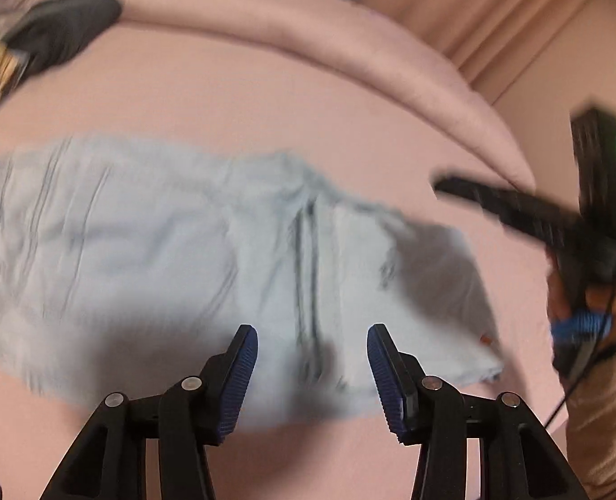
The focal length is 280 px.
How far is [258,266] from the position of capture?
0.201 metres

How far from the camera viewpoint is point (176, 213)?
0.194 metres

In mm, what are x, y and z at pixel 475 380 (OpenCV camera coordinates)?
(185, 145, 240)

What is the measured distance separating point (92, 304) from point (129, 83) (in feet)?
0.816

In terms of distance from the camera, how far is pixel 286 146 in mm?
280

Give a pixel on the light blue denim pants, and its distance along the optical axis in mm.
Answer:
[174,257], 178 mm

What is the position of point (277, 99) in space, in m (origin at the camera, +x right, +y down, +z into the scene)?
(-0.041, -0.192, 0.315)

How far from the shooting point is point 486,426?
0.058 metres

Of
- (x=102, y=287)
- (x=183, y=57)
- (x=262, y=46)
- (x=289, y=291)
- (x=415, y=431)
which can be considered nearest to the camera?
(x=415, y=431)

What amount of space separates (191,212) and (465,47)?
1410mm

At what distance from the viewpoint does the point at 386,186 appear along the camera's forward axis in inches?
13.04

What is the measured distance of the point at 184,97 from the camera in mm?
246

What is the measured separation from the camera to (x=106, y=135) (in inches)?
7.28

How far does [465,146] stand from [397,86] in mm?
243

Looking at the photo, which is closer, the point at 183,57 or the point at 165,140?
the point at 165,140

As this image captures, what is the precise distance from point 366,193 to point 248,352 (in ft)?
0.797

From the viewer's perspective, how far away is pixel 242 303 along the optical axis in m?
0.183

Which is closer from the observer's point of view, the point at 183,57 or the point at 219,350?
the point at 219,350
